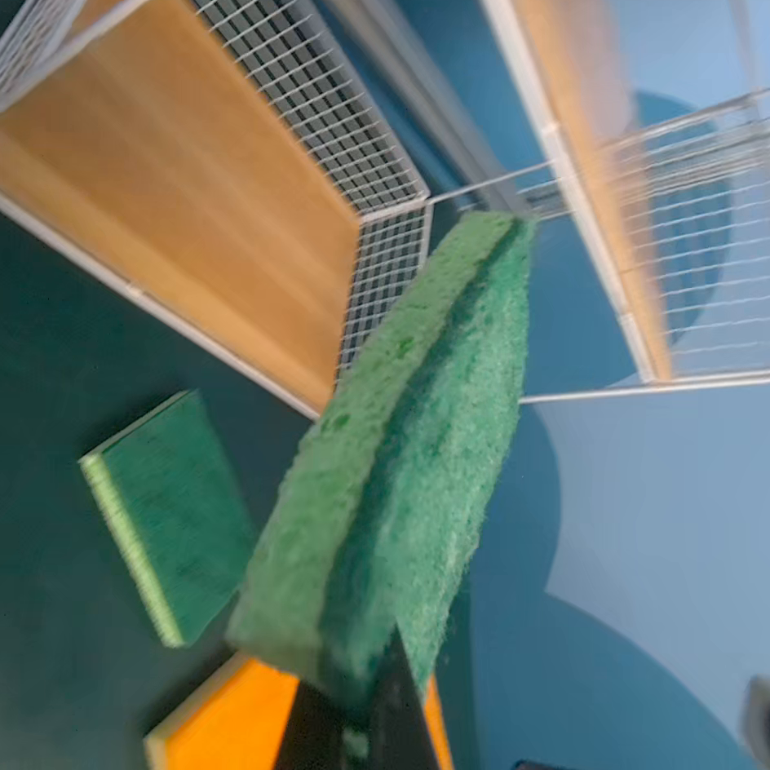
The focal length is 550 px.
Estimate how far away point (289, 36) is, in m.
0.39
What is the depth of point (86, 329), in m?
0.29
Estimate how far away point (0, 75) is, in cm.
24.4
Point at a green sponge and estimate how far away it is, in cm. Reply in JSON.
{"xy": [160, 476], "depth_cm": 29.4}
